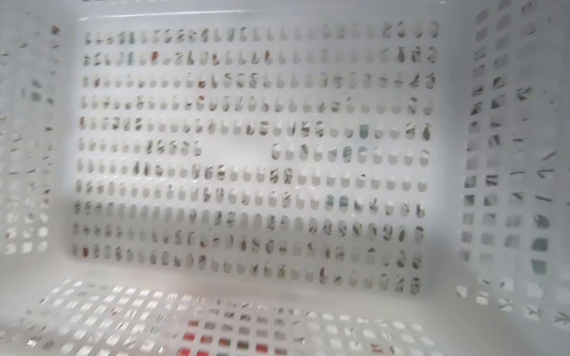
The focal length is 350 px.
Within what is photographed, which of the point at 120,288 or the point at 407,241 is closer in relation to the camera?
the point at 120,288

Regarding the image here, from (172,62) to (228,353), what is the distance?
199 millimetres

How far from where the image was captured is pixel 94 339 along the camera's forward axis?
0.557 ft

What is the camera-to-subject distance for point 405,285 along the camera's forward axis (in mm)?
263

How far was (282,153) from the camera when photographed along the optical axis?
265mm

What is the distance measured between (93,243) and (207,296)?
0.328 ft

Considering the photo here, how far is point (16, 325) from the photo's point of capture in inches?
6.33

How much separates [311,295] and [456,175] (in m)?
0.118

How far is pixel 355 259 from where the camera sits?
0.868 feet

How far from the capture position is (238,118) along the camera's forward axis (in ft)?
0.872

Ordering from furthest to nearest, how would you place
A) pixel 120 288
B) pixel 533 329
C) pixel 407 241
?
pixel 407 241, pixel 120 288, pixel 533 329

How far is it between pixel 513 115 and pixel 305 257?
0.135 meters

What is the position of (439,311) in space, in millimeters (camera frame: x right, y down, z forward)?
(97, 84, 261)

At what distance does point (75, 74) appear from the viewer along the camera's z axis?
26.5 cm

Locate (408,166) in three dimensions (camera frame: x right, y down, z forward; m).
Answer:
(0.078, -0.006, 0.270)

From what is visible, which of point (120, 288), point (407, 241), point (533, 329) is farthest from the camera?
point (407, 241)

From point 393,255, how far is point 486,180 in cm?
6.6

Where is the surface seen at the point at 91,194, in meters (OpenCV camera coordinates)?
(-0.153, 0.011, 0.255)

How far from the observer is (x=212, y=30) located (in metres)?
0.269

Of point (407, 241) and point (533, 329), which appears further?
point (407, 241)

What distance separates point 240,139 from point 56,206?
0.151 metres

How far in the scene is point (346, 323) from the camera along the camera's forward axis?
246mm
